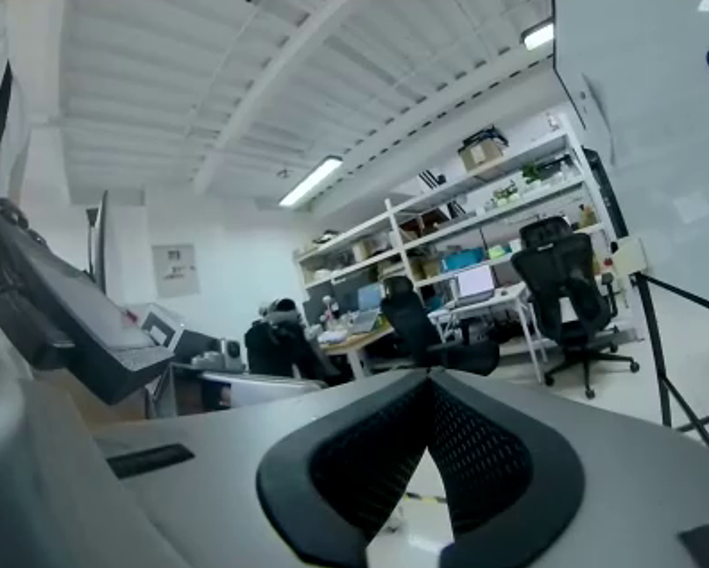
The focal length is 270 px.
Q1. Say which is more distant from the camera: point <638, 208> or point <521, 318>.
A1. point <521, 318>

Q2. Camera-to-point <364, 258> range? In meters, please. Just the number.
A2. 4.30

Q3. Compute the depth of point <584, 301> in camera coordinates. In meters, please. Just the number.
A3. 1.47

